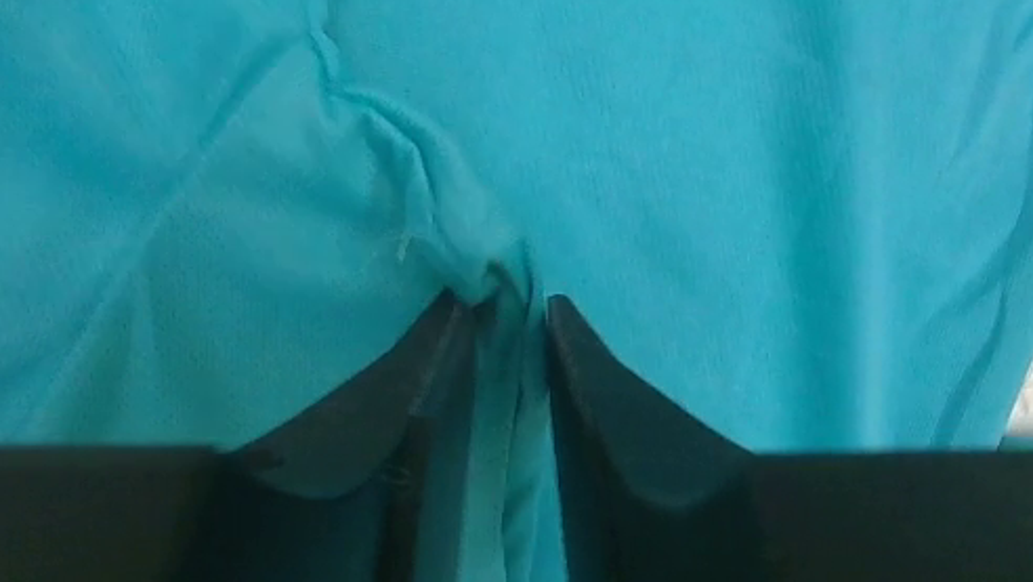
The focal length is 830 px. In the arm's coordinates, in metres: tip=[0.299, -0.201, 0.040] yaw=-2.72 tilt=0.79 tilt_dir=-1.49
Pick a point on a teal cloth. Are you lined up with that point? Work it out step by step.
Teal cloth: at (727, 22)
Going straight down, the gripper lands at: (475, 285)
Gap right in the image ~ 0.059 m
Gap up in the image ~ 0.054 m
Image right, in the arm's axes = (cos(yaw), sin(yaw)) = (cos(-2.72), sin(-2.72)) = (-0.912, -0.409)
Image up, in the arm's axes = (-sin(yaw), cos(yaw)) = (0.409, -0.912)
Move = gap right * image right + gap up * image up = 0.059 * (-0.912, -0.409) + 0.054 * (0.409, -0.912) = (-0.032, -0.073) m
New position = tip + move = (0.299, -0.201) + (-0.032, -0.073) = (0.267, -0.274) m
Length of the move = sqrt((-0.032)**2 + (-0.073)**2) = 0.080 m
Lined up (within 0.02 m)? 0.080 >= 0.02, so no
